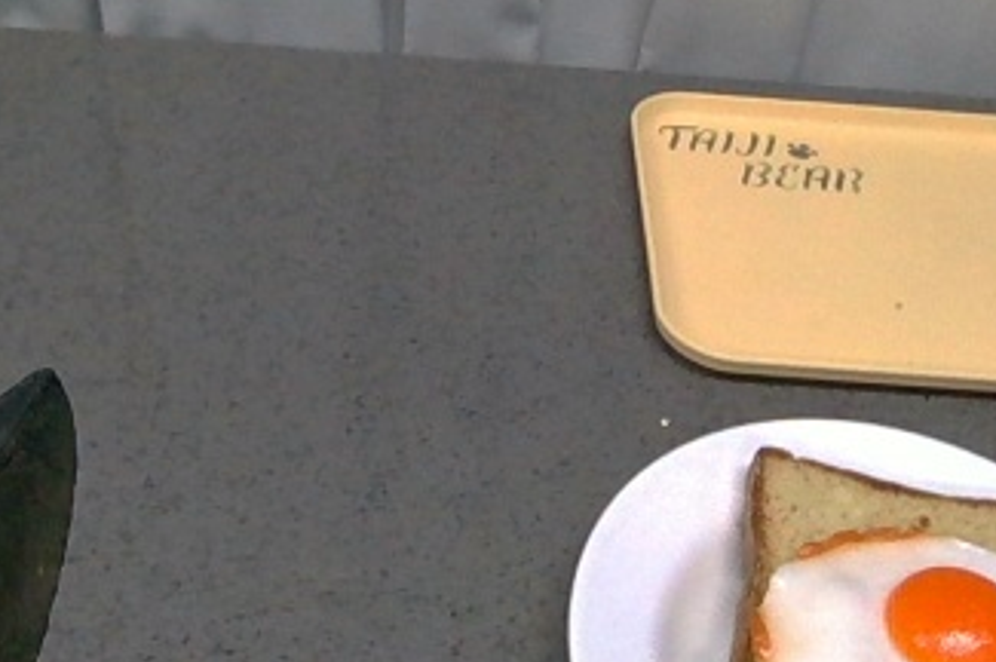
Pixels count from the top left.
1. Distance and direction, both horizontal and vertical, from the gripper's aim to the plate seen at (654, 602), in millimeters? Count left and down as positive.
(-51, 242)
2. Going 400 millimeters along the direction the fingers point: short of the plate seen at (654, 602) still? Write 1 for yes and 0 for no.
0
